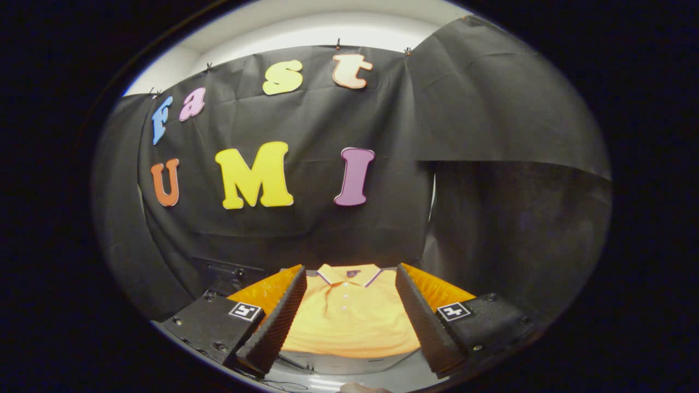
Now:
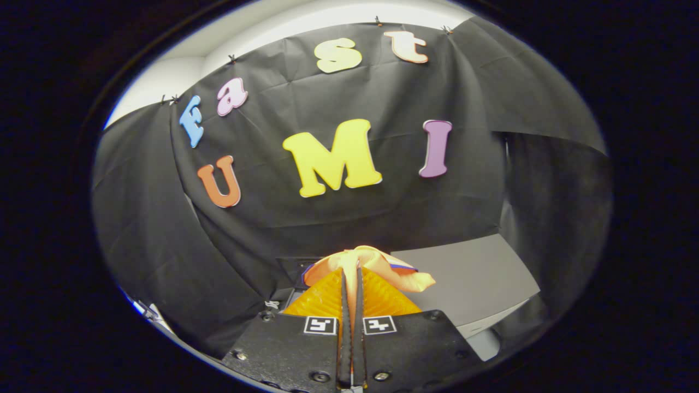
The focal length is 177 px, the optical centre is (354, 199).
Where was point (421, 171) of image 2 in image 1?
[336, 199]
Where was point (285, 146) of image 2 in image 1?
[216, 159]
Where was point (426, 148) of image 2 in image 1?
[343, 176]
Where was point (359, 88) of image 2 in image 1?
[289, 111]
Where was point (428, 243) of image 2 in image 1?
hidden
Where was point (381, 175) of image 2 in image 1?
[293, 198]
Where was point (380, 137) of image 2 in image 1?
[296, 161]
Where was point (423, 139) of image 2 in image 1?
[341, 166]
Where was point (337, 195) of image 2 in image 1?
[254, 211]
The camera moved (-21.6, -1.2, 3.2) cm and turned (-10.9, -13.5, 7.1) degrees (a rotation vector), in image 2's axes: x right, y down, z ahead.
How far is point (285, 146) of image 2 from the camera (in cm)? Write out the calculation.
Match in image 1: (216, 159)
Lens distortion: too large to triangulate
Estimated depth ≈ 65.4 cm
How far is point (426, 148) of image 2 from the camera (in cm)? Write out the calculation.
Match in image 1: (343, 176)
Lens distortion: too large to triangulate
Estimated depth ≈ 69.3 cm
